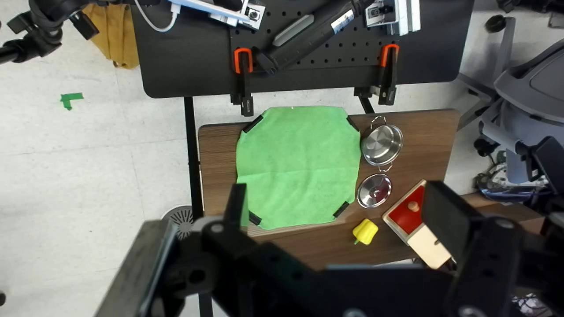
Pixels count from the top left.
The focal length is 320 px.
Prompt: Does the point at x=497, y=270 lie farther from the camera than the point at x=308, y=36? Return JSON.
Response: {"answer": false}

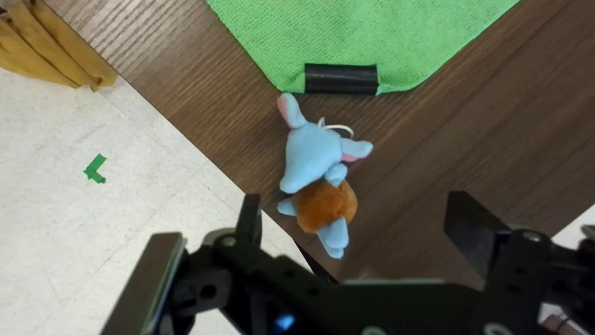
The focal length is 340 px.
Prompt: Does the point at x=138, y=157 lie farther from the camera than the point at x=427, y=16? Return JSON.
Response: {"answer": true}

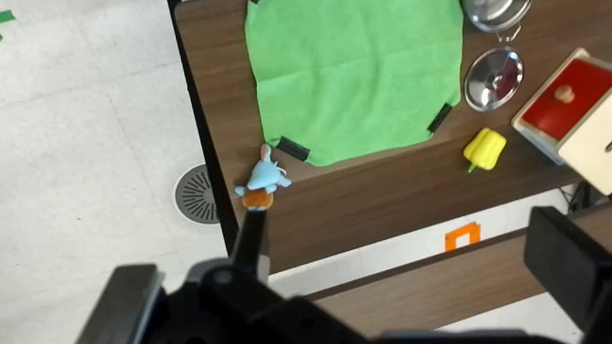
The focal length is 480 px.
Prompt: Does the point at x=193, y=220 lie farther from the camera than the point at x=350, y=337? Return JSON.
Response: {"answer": true}

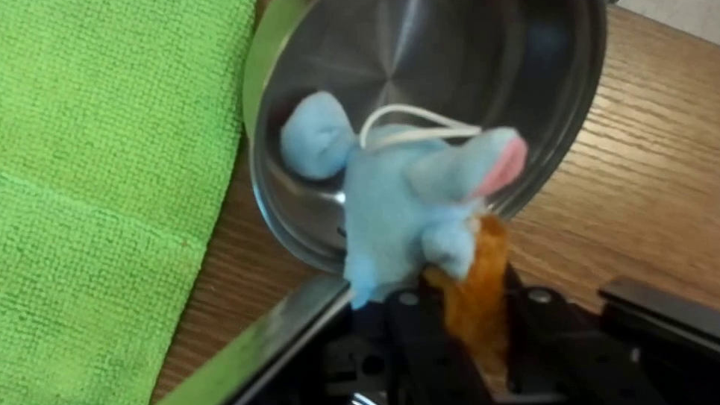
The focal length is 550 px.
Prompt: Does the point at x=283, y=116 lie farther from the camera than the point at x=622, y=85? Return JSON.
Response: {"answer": false}

